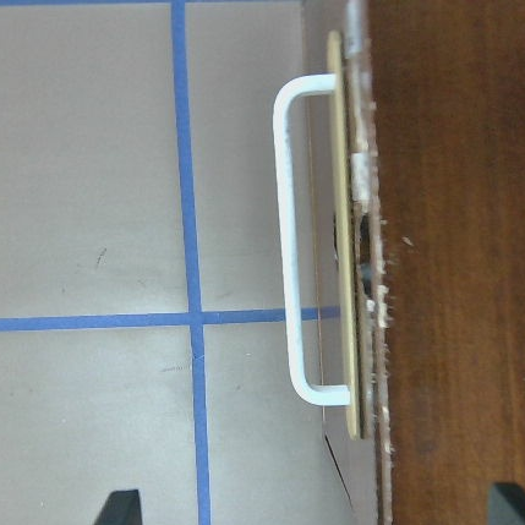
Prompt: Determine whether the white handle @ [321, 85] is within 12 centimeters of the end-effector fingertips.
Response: nope

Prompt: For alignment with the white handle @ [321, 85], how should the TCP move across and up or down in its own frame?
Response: 1.3 centimeters right and 14.5 centimeters up

